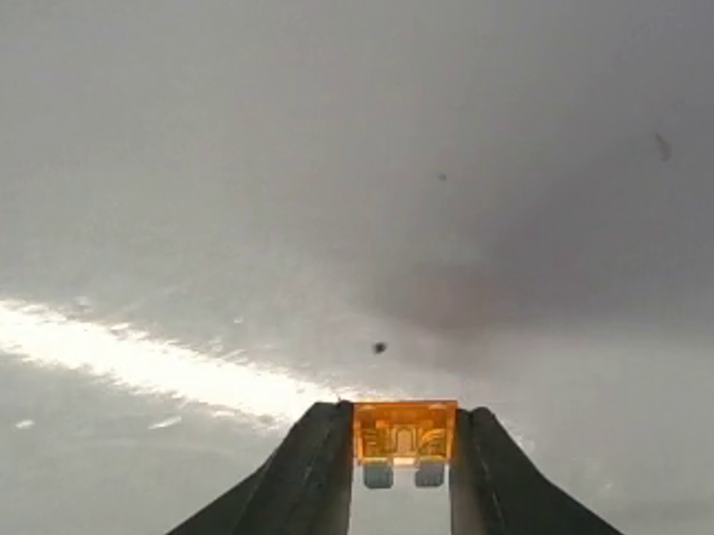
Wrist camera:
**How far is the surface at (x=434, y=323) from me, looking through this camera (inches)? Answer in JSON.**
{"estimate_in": 6.5}

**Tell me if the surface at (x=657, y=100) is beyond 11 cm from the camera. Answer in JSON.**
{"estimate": true}

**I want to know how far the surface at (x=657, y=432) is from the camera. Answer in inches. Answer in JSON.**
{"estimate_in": 6.6}

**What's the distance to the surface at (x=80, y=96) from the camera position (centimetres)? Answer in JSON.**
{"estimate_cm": 16.0}

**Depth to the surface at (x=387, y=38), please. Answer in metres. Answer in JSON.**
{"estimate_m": 0.148}

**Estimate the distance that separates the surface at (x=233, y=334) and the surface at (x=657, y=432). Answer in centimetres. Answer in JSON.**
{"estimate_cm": 8.7}

